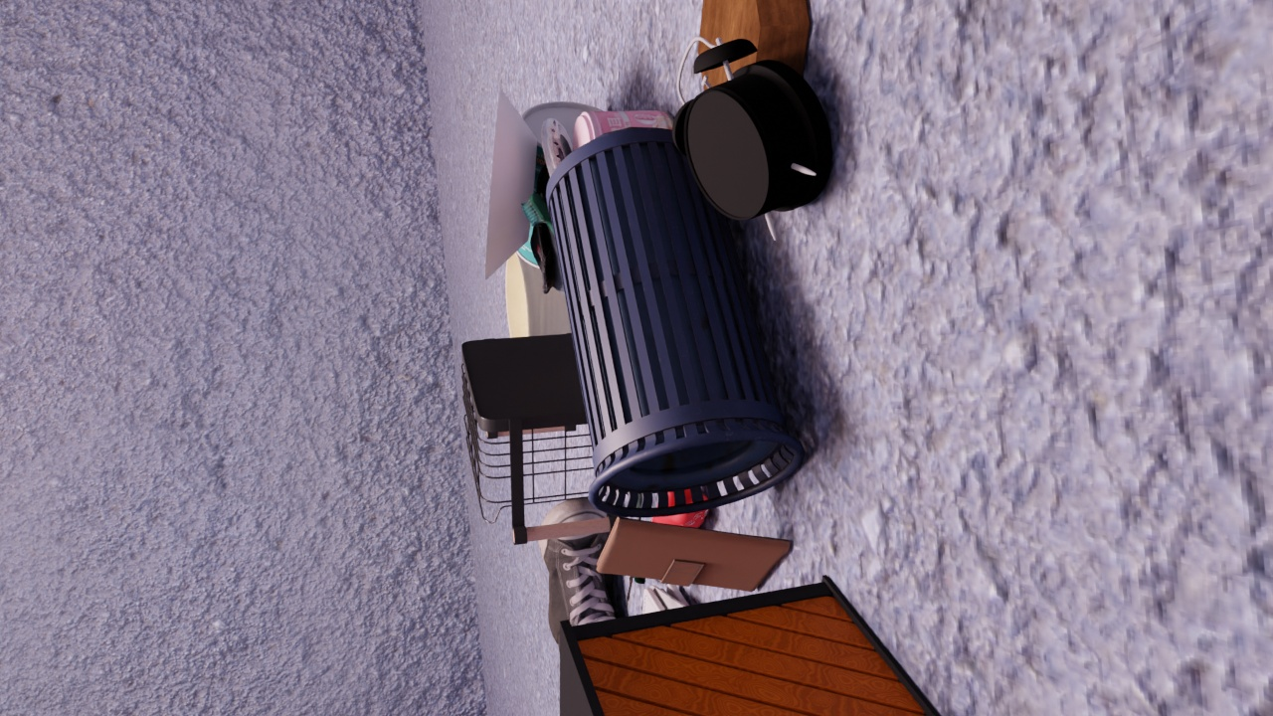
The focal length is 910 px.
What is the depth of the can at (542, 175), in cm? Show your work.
Edge pixels: (581, 103), (521, 258)
Actual size ≈ 17.2 cm
Apparent size = √((581 - 521)² + (258 - 103)²) = 166 px
Depth = focal length × actual size / apparent size = 910 × 17.2 / 166 = 94.3 cm
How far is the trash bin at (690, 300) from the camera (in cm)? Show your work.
Edge pixels: (646, 128), (700, 509)
Actual size ≈ 26.7 cm
Apparent size = √((700 - 646)² + (509 - 128)²) = 385 px
Depth = focal length × actual size / apparent size = 910 × 26.7 / 385 = 63.1 cm
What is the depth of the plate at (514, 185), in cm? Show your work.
Edge pixels: (503, 93), (489, 276)
Actual size ≈ 17.0 cm
Apparent size = √((503 - 489)² + (276 - 93)²) = 184 px
Depth = focal length × actual size / apparent size = 910 × 17.0 / 184 = 84.1 cm
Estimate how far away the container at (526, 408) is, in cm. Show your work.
Edge pixels: (512, 337), (543, 537)
Actual size ≈ 21.6 cm
Apparent size = √((543 - 512)² + (537 - 337)²) = 202 px
Depth = focal length × actual size / apparent size = 910 × 21.6 / 202 = 97.3 cm
